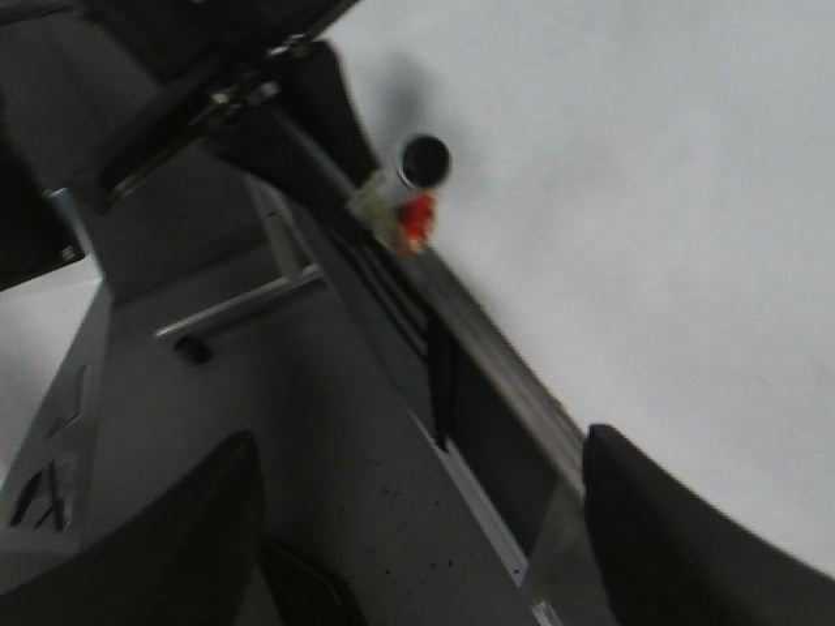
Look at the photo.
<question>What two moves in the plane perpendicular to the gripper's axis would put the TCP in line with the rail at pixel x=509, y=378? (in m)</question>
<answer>right 0.039 and down 0.059</answer>
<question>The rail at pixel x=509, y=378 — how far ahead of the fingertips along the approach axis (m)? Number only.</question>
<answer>0.149</answer>
